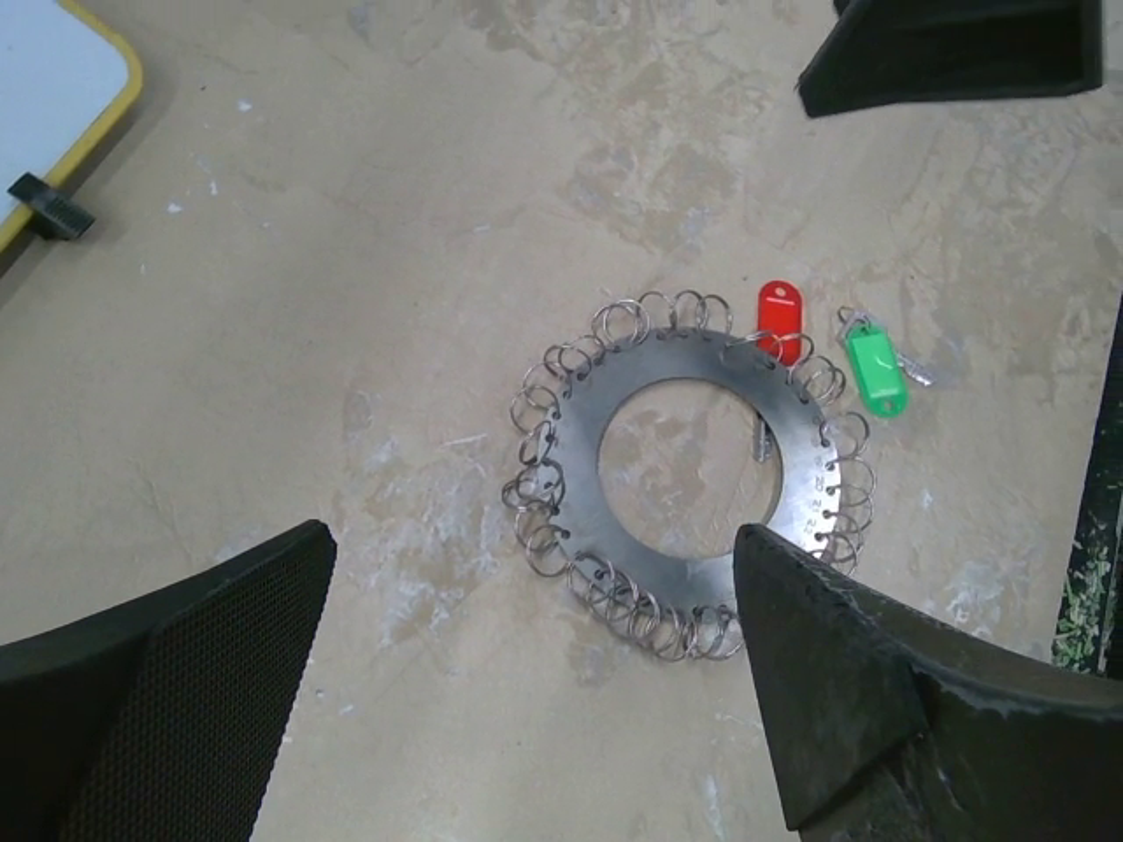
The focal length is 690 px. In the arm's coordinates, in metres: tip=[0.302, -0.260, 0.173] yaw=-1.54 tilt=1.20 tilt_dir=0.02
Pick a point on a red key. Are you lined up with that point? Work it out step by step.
Red key: at (781, 302)
Spot straight below the gripper: (539, 617)
Error right in the picture: about 0.122 m
Error up in the picture: about 0.154 m
Picture right, in the arm's axes = (cos(yaw), sin(yaw)) = (cos(-1.54), sin(-1.54)) = (0.031, -1.000)
Picture up, in the arm's axes = (-sin(yaw), cos(yaw)) = (1.000, 0.031)
Move = error right * picture right + error up * picture up = 0.122 * (0.031, -1.000) + 0.154 * (1.000, 0.031) = (0.158, -0.117) m
Target = tip + move = (0.302, -0.260) + (0.158, -0.117) = (0.460, -0.377) m
Length of the move = sqrt(0.158^2 + (-0.117)^2) = 0.197 m
Lined up (within 0.02 m)? 0.197 >= 0.02, so no
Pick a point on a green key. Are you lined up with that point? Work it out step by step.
Green key: at (871, 351)
Spot straight below the gripper: (539, 617)
Error right in the picture: about 0.164 m
Error up in the picture: about 0.126 m
Picture right, in the arm's axes = (cos(yaw), sin(yaw)) = (cos(-1.54), sin(-1.54)) = (0.031, -1.000)
Picture up, in the arm's axes = (-sin(yaw), cos(yaw)) = (1.000, 0.031)
Move = error right * picture right + error up * picture up = 0.164 * (0.031, -1.000) + 0.126 * (1.000, 0.031) = (0.131, -0.160) m
Target = tip + move = (0.302, -0.260) + (0.131, -0.160) = (0.433, -0.420) m
Length of the move = sqrt(0.131^2 + (-0.160)^2) = 0.207 m
Lined up (within 0.02 m)? 0.207 >= 0.02, so no
